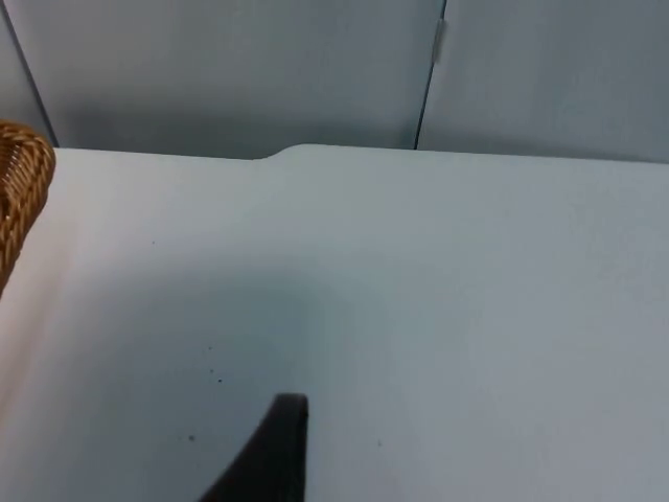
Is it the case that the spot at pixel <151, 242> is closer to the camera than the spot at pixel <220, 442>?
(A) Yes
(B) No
B
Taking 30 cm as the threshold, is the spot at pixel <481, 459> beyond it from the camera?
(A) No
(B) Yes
B
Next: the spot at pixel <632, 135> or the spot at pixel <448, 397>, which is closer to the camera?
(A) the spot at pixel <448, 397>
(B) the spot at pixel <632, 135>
A
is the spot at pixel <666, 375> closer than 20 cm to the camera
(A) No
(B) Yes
A
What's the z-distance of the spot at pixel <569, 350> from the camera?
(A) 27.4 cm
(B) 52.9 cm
B
